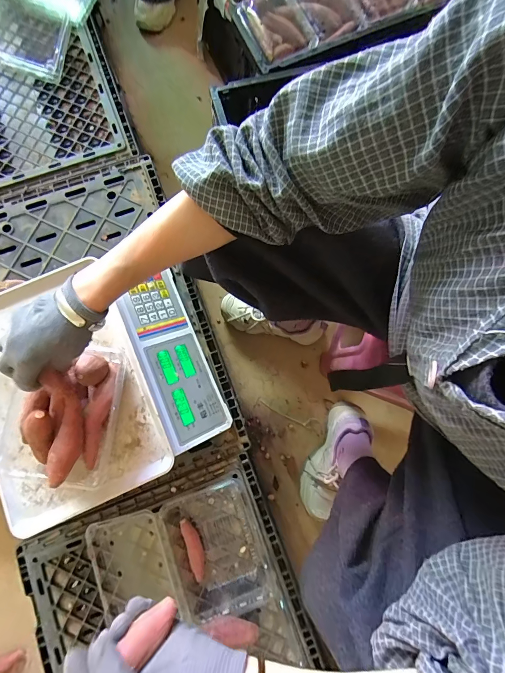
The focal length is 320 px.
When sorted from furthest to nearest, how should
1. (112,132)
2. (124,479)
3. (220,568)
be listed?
(112,132), (220,568), (124,479)

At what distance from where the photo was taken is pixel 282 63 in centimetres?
64.6

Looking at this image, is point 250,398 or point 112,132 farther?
point 250,398

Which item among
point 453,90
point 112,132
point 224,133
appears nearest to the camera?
point 453,90

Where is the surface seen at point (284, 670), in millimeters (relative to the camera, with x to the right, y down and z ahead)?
(25, 270, 286)

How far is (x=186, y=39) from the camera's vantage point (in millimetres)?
881

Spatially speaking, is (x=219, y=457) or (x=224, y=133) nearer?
(x=224, y=133)

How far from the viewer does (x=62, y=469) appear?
1.261 feet

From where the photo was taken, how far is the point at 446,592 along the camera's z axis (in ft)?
0.995

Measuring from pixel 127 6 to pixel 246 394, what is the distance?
3.893ft

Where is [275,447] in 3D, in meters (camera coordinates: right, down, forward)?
(0.052, 0.260, 0.790)

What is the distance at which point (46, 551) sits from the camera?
53.0 cm

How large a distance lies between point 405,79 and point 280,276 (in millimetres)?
238

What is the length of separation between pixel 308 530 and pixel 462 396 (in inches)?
27.26

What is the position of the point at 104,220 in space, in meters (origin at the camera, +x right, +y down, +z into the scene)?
(-0.291, -0.229, 0.594)

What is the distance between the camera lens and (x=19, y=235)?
58.2cm

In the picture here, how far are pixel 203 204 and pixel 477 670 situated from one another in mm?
410

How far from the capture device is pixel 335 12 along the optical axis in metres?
0.670

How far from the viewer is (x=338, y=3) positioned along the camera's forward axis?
0.661 metres

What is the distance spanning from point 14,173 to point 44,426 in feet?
1.735

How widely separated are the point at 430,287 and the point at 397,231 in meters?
0.189

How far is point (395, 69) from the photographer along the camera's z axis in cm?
17.6
